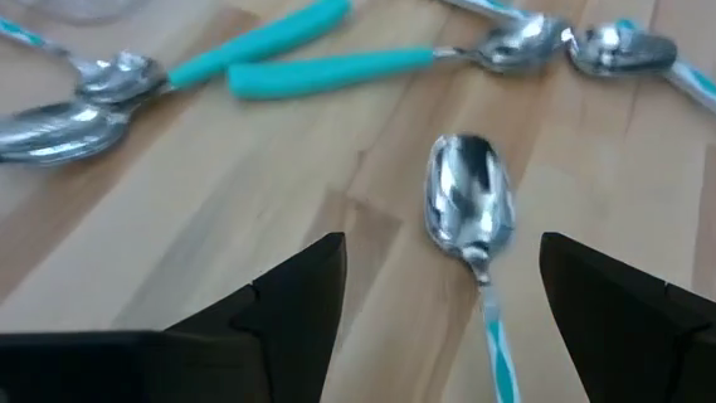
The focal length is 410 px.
(1) Question for the scene: gripper goes 10 centimetres ahead in its facing direction — is the blue-and-white striped spoon at x=468, y=219 still beyond it?
Solution: no
(2) is the blue-and-white striped spoon at x=468, y=219 on the gripper's right side
Solution: yes
